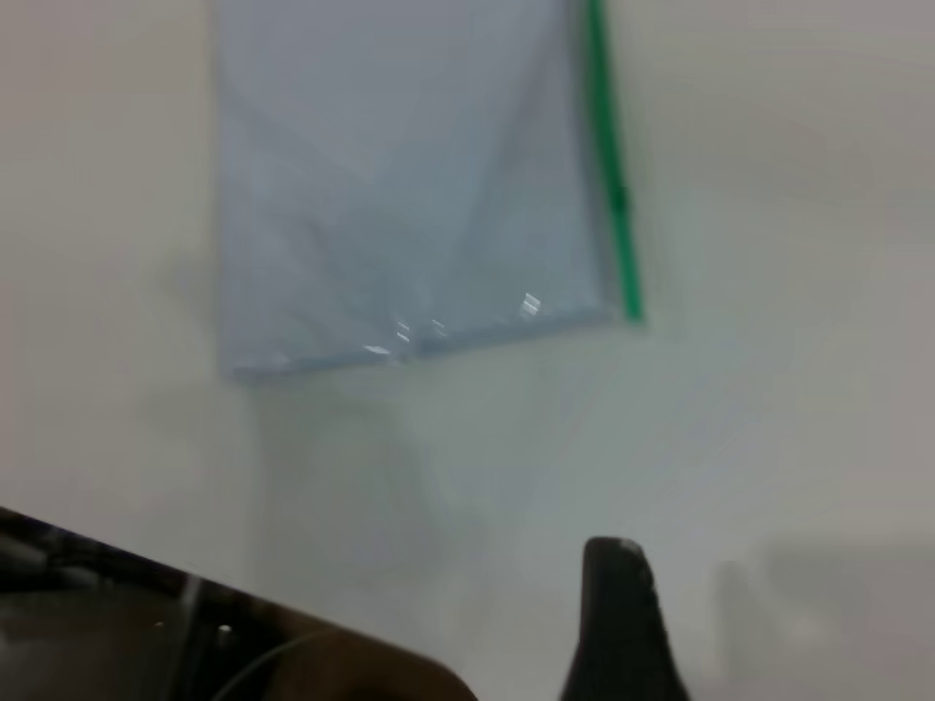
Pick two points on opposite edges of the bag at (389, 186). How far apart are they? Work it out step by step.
Real size ≈ 21.8 cm
Opposite edges: (219, 190), (596, 182)
Size in the image = √((596 - 219)² + (190 - 182)²) = 377 px
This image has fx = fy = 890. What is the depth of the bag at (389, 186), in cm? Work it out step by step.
Depth = focal length · real size / size in the image = 890 · 21.8 / 377 = 51.5 cm
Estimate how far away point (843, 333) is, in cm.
41.0
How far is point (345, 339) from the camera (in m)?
0.479
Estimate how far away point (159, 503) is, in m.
0.492
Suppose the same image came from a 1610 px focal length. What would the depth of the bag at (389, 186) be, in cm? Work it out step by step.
Depth = focal length · real size / size in the image = 1610 · 21.8 / 377 = 93.1 cm
